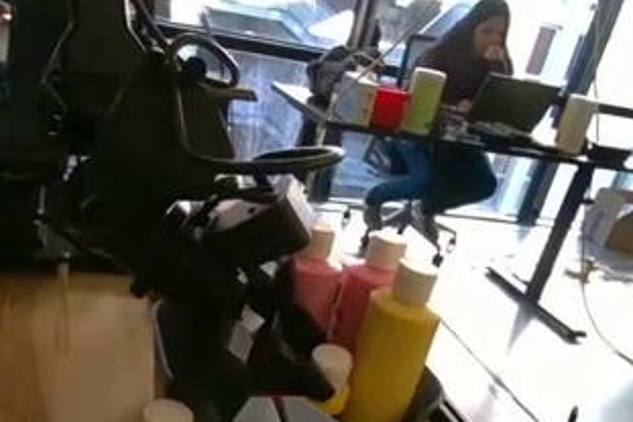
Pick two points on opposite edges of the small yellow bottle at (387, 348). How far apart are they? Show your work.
True size ≈ 4.5 cm
Edges: (359, 339), (423, 360)
Apparent size = √((423 - 359)² + (360 - 339)²) = 67 px
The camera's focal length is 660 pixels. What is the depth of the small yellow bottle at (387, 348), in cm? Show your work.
Distance from the camera = focal length · true size / apparent size = 660 · 4.5 / 67 = 44.3 cm
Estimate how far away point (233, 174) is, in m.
0.366
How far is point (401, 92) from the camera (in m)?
2.346
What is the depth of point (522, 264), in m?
3.595
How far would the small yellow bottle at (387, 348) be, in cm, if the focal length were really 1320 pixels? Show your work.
Distance from the camera = focal length · true size / apparent size = 1320 · 4.5 / 67 = 88.7 cm
